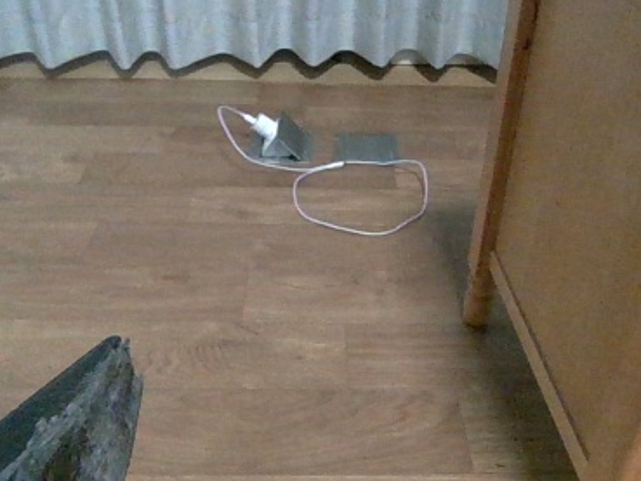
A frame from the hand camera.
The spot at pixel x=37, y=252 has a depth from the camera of 1.060 meters.
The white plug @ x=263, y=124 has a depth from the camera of 1.359 meters.
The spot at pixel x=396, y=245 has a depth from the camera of 1.084 meters.
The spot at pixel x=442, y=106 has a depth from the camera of 1.545 meters.
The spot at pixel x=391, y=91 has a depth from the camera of 1.606 meters.
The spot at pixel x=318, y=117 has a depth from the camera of 1.478 meters.
